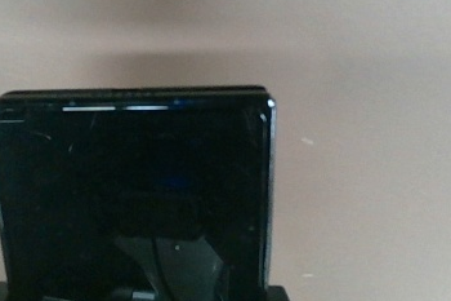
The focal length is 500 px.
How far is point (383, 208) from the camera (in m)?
0.253
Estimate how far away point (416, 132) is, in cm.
23.8
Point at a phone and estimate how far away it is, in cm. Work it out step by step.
Pixel: (132, 194)
Endpoints: (6, 263), (269, 256)
Apparent size = √((269 - 6)² + (263 - 256)²) = 263 px
True size ≈ 7.1 cm
Distance from the camera = focal length · true size / apparent size = 500 · 7.1 / 263 = 13.5 cm
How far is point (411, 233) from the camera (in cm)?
26.0
